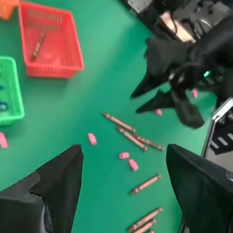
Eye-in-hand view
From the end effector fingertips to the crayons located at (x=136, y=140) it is 0.38 meters.
